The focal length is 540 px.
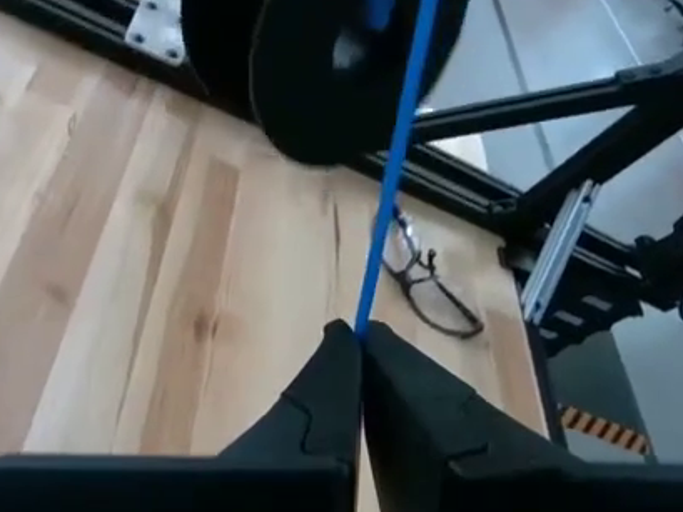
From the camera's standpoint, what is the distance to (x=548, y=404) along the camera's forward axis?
45.8cm

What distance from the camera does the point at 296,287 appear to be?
379 mm

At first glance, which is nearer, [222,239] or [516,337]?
[222,239]

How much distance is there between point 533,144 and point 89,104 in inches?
17.40

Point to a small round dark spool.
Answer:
(333, 32)

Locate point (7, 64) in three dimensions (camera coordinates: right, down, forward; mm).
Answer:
(-218, -125, 334)

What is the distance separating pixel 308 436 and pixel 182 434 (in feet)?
0.83

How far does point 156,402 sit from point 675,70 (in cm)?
47.3

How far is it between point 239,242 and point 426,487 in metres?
0.32

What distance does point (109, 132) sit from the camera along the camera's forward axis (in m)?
0.35

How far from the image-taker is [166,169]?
1.196 ft

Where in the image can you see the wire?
[379, 237]

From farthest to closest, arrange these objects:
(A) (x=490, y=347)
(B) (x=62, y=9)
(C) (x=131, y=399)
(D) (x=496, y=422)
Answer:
(A) (x=490, y=347) > (B) (x=62, y=9) > (C) (x=131, y=399) > (D) (x=496, y=422)

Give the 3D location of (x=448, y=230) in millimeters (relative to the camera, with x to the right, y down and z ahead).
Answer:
(96, -23, 502)

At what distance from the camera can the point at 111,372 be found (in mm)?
282

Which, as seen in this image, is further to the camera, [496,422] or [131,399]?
[131,399]

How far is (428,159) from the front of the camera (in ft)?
1.70

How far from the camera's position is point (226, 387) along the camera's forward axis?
31.5 centimetres

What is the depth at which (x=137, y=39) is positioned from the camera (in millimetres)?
395
